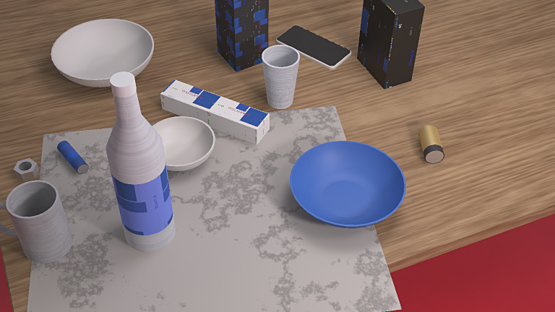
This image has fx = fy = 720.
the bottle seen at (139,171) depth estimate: 0.96 metres
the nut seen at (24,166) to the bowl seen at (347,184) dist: 0.53 metres
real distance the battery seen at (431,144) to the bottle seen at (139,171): 0.51 metres
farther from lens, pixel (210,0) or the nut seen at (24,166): Pixel (210,0)
